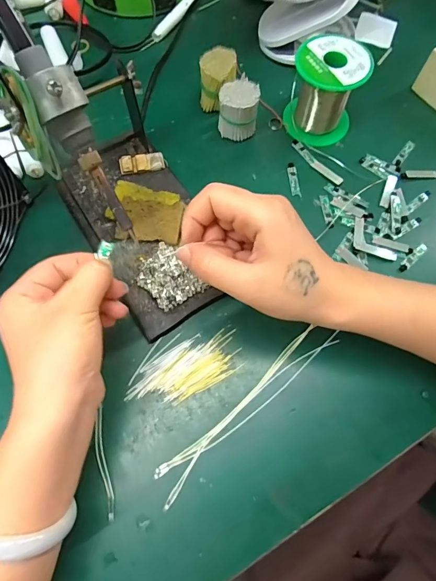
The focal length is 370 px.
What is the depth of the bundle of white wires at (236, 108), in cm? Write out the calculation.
Edge pixels: (242, 75), (241, 141)
Actual size ≈ 6.5 cm
Size in pixels = √((242 - 241)² + (141 - 75)²) = 66 px
Depth = focal length × actual size / size in pixels = 370 × 6.5 / 66 = 36.4 cm
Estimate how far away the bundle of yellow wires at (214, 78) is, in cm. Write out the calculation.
Edge pixels: (215, 46), (217, 111)
Actual size ≈ 6.6 cm
Size in pixels = √((217 - 215)² + (111 - 46)²) = 65 px
Depth = focal length × actual size / size in pixels = 370 × 6.6 / 65 = 37.6 cm
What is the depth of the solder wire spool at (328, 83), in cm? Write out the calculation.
Edge pixels: (346, 37), (301, 143)
Actual size ≈ 11.1 cm
Size in pixels = √((346 - 301)² + (143 - 37)²) = 115 px
Depth = focal length × actual size / size in pixels = 370 × 11.1 / 115 = 35.7 cm
